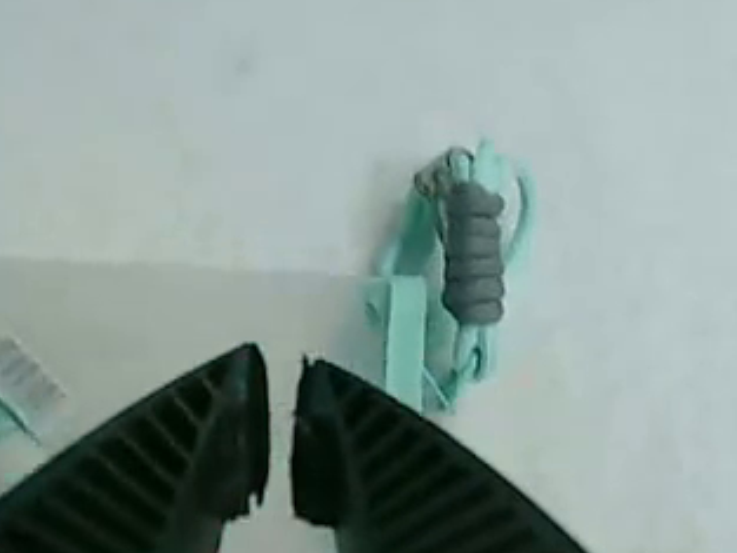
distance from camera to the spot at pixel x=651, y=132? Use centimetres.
36.5cm.

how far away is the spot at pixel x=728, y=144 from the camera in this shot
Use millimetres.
362mm.

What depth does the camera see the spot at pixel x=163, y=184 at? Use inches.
14.1in.

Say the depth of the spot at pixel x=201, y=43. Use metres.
0.388m.

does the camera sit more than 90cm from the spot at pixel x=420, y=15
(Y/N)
N.

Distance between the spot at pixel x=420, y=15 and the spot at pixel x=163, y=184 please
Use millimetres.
116mm.

